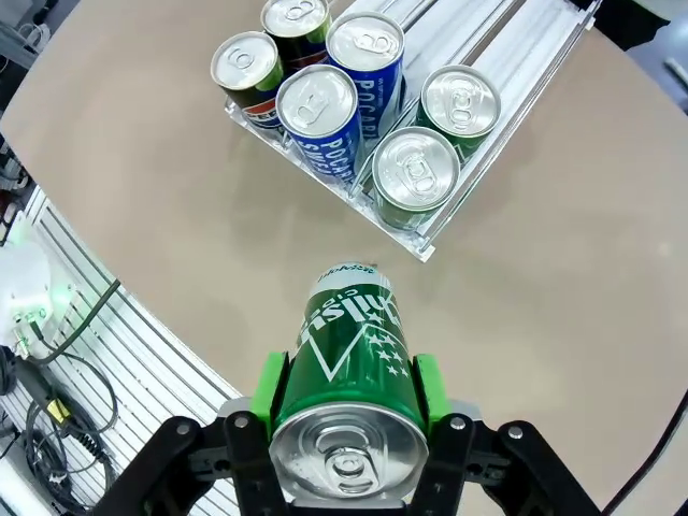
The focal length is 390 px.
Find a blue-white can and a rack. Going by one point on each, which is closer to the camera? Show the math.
Blue-white can: pixel (316, 99), depth ≈ 22.6 cm
Rack: pixel (514, 40), depth ≈ 34.3 cm
Comparison: 22.6 < 34.3
Closer: blue-white can
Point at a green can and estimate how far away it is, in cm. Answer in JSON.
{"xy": [459, 106], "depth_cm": 21.6}
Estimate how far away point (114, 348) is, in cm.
53.6
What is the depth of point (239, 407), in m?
0.113
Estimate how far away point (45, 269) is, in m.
0.530
